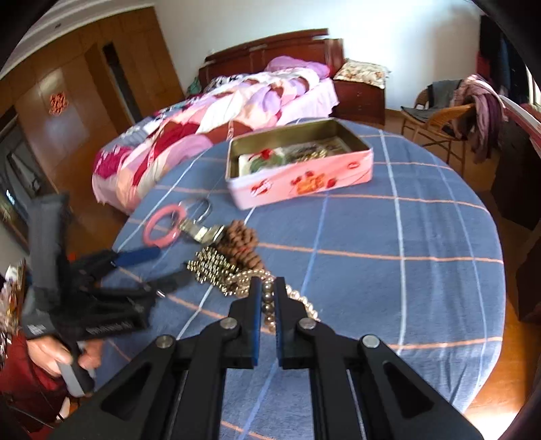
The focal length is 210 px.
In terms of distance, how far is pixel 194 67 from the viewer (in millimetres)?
2429

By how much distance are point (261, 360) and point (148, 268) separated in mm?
185

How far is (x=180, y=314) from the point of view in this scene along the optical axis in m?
0.184

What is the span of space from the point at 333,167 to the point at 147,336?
0.947 feet

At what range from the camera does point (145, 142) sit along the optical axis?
96.5cm

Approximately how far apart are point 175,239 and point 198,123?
0.808 metres

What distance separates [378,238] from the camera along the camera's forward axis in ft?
0.633

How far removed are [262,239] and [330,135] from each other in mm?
260

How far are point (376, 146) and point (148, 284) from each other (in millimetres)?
381

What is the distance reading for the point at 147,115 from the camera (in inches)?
98.81

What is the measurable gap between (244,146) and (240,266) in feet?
0.808

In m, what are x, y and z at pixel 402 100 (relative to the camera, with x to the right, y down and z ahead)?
(1.551, -1.466, 1.588)

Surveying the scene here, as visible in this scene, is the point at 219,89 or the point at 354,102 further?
the point at 354,102

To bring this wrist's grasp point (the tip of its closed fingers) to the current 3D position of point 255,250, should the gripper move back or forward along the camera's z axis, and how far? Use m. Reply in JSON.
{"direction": "forward", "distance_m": 0.094}

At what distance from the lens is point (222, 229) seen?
0.743ft

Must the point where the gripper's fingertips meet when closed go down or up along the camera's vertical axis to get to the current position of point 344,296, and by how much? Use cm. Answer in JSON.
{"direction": "down", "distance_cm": 2.0}

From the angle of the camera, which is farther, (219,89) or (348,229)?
(219,89)

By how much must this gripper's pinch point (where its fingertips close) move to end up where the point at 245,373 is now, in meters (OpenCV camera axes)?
(-0.016, 0.076, 0.006)

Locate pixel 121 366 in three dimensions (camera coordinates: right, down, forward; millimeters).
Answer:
(-153, 146, 146)

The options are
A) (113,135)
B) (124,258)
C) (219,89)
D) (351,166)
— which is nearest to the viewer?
(124,258)

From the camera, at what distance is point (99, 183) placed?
1.323m

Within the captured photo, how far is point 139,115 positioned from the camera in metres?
2.393

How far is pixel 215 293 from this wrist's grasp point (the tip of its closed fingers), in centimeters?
8.8

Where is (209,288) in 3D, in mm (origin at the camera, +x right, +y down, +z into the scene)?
(-56, 59, 202)

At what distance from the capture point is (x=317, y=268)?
0.190 meters

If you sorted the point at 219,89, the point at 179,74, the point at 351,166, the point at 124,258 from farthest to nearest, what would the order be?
the point at 179,74 > the point at 219,89 > the point at 351,166 > the point at 124,258

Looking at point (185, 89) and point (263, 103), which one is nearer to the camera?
point (263, 103)
